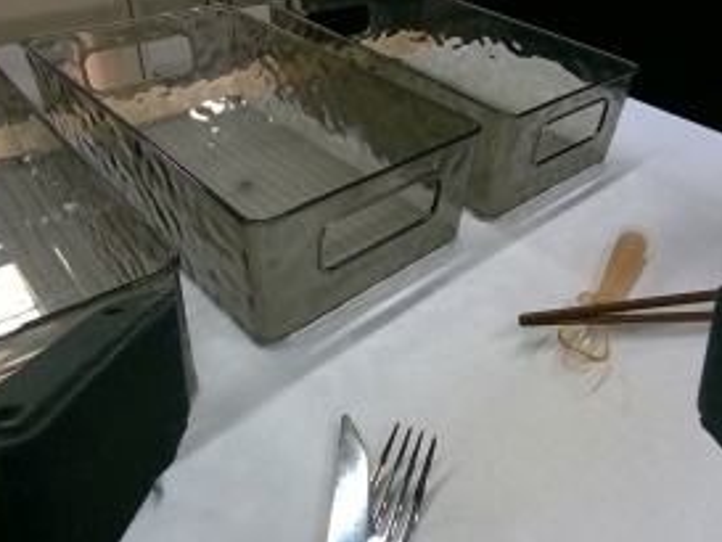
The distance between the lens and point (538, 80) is 19 inches.
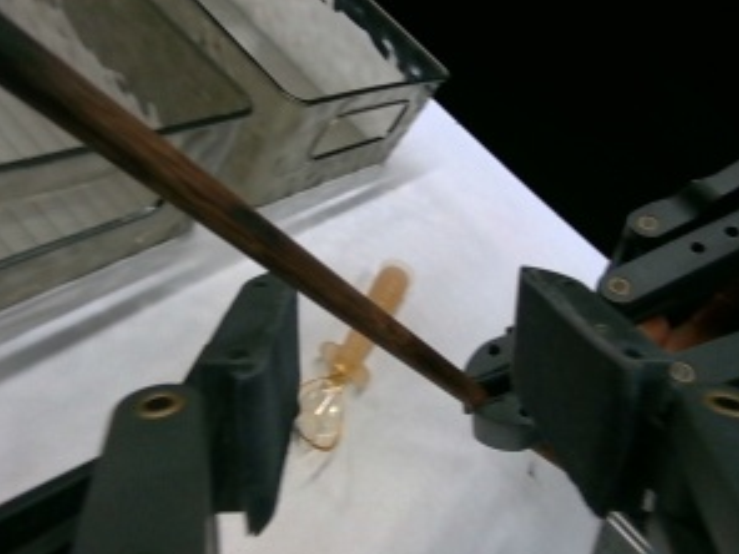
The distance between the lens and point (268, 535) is 8 inches.
